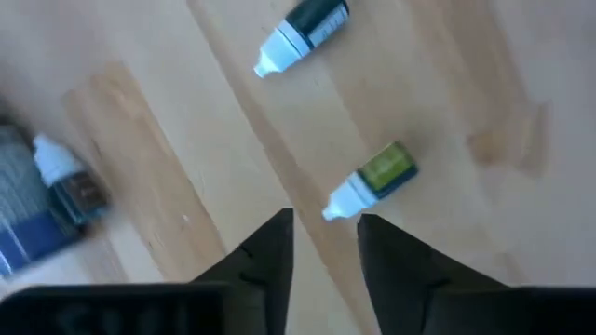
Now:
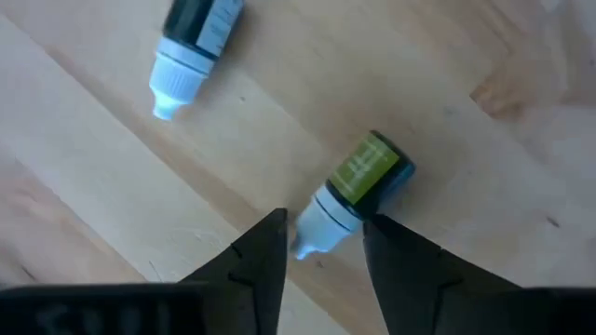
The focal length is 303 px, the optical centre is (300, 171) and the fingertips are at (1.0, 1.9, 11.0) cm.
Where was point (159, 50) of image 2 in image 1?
[278, 28]
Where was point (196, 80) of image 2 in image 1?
[295, 59]
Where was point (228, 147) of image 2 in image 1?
[293, 114]
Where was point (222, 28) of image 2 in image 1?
[328, 31]
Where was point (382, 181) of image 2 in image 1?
[396, 179]
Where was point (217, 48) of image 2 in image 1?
[317, 43]
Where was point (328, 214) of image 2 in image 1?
[357, 192]
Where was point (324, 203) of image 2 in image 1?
[355, 184]
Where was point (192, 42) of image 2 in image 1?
[305, 34]
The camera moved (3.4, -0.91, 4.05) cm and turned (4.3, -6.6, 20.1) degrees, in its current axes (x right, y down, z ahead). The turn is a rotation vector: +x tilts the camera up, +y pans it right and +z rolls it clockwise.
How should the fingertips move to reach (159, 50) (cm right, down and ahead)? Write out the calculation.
Match in image 1: (278, 28)
Lens distortion: small
Corrected for the turn = (278, 28) rotated by (-4.3, 6.6, -20.1) degrees = (270, 65)
Shift in x = 270 − 159 = 111 px
Pixels from centre = 270 − 300 = -30 px
Depth = (focal length × move right − pixels from centre × move ahead) ÷ shift = (303 × 3.4 − (-30) × 4.05) ÷ 111 = (1030.2 − (-121.5)) ÷ 111 = 1151.7 ÷ 111 = 10.4 cm
Right of the camera = (x − centre x) × depth ÷ focal length = (159 − 300) × 10.4 ÷ 303 = -4.8 cm
Down from the camera = (y − centre y) × depth ÷ focal length = (50 − 171) × 10.4 ÷ 303 = -4.2 cm
From the fingertips = (right, down, depth) − fingertips = (-4.8, -4.2, 10.4) − (1.0, 1.9, 11.0) = (-5.8, -6.1, -0.6) cm
Would closing now pinch that exact spot? no
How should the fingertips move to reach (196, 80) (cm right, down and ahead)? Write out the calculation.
Match in image 1: (295, 59)
Lens distortion: small
Corrected for the turn = (295, 59) rotated by (-4.3, 6.6, -20.1) degrees = (296, 86)
Shift in x = 296 − 196 = 100 px
Pixels from centre = 296 − 300 = -4 px
Depth = (focal length × move right − pixels from centre × move ahead) ÷ shift = (303 × 3.4 − (-4) × 4.05) ÷ 100 = (1030.2 − (-16.2)) ÷ 100 = 1046.4 ÷ 100 = 10.5 cm
Right of the camera = (x − centre x) × depth ÷ focal length = (196 − 300) × 10.5 ÷ 303 = -3.6 cm
Down from the camera = (y − centre y) × depth ÷ focal length = (80 − 171) × 10.5 ÷ 303 = -3.2 cm
From the fingertips = (right, down, depth) − fingertips = (-3.6, -3.2, 10.5) − (1.0, 1.9, 11.0) = (-4.6, -5.1, -0.5) cm
Would closing now pinch that exact spot? no
